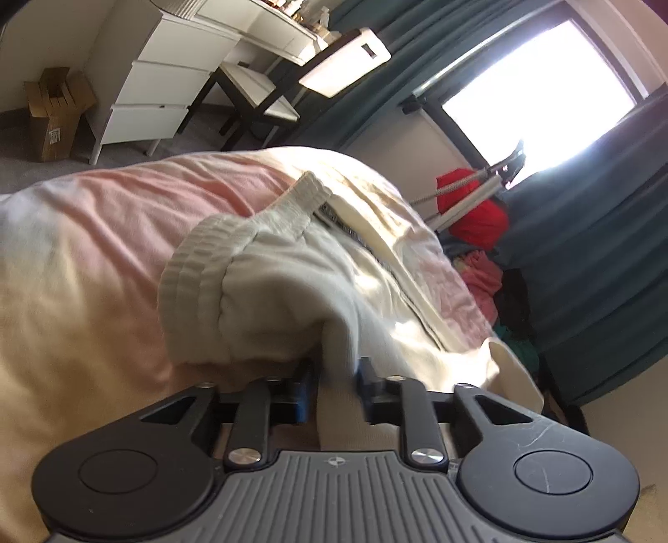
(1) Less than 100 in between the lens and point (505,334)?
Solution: Yes.
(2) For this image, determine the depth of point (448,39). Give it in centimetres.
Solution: Roughly 123 cm.
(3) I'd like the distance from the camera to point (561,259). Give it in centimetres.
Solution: Roughly 146 cm from the viewpoint.
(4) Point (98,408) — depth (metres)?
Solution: I'd estimate 0.12 m.
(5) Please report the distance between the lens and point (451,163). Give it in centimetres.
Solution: About 161 cm from the camera.
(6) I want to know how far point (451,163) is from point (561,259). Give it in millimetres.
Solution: It comes to 864 mm.
